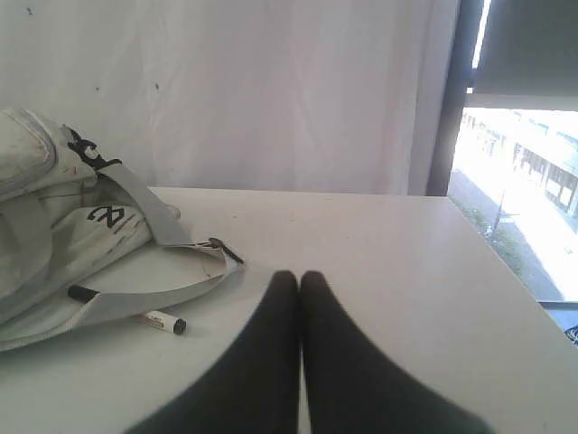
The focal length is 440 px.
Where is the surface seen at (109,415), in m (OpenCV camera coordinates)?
(-0.139, 0.169, 0.349)

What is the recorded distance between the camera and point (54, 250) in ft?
1.658

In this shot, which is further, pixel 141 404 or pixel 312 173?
pixel 312 173

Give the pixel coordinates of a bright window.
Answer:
[515,181]

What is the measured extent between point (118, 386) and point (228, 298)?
0.142 meters

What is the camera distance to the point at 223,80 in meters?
0.726

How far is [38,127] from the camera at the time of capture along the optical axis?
521mm

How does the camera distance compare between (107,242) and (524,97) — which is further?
(524,97)

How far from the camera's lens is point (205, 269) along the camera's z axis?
527 millimetres

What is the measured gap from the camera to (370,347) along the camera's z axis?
8.3 cm

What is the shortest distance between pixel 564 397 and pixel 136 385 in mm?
354

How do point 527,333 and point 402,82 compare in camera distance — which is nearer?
point 527,333

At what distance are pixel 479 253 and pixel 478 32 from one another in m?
0.460

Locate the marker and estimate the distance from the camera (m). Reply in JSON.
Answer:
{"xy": [161, 319], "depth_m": 0.445}

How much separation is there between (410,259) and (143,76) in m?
0.497

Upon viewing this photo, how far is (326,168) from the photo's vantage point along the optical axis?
801 mm

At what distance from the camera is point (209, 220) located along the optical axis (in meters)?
0.657

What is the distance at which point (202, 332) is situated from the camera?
43.7cm

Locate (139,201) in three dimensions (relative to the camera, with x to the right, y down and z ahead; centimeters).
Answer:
(-18.8, 0.5, 56.4)
